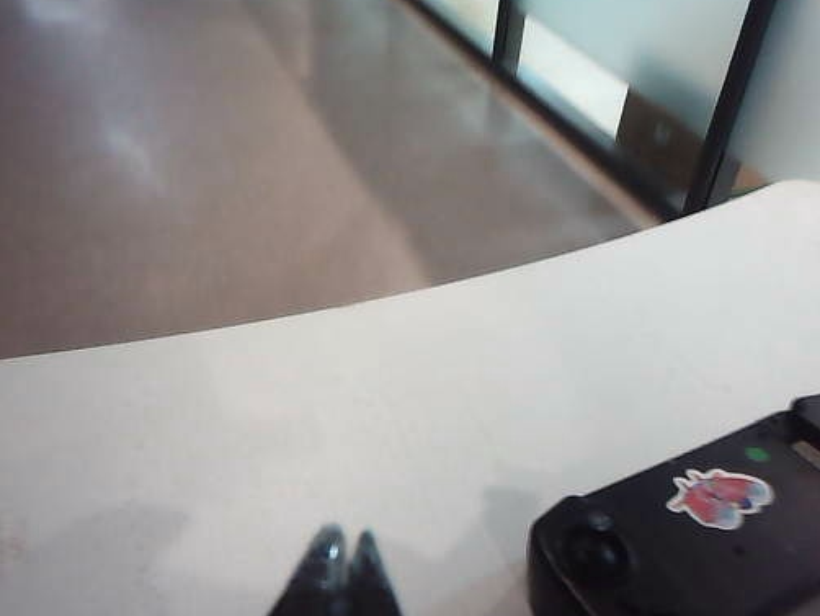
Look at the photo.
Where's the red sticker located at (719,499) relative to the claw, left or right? Right.
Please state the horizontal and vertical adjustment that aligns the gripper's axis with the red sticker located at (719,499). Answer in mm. 146 millimetres right and 181 millimetres down.
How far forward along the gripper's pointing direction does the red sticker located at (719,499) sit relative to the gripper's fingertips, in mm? 185 millimetres.
